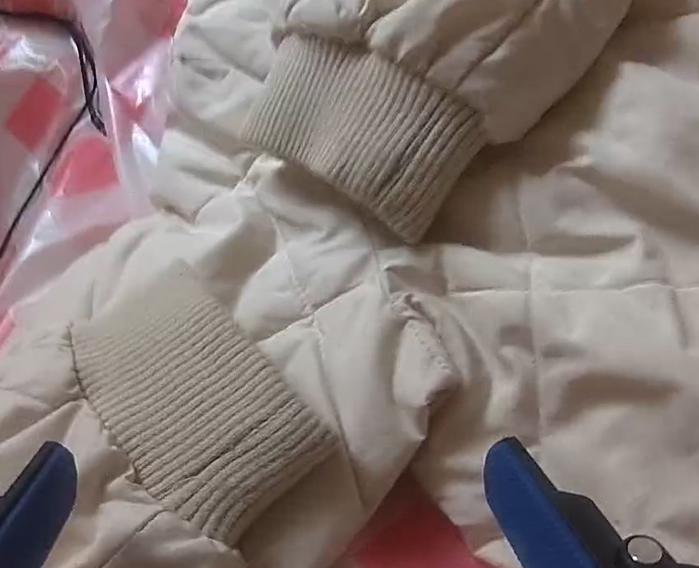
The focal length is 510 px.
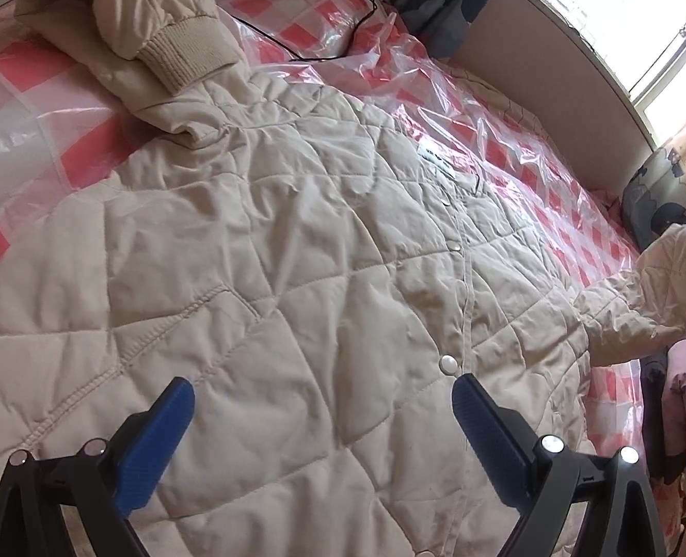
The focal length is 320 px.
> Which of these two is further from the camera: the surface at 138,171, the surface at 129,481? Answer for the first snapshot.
surface at 138,171
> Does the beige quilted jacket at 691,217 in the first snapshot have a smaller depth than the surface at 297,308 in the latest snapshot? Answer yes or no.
yes
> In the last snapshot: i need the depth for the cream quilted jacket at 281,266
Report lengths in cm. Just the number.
19.0
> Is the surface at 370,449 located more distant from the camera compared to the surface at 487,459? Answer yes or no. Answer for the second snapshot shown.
yes
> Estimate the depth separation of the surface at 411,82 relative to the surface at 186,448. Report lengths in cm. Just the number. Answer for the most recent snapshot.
39.6
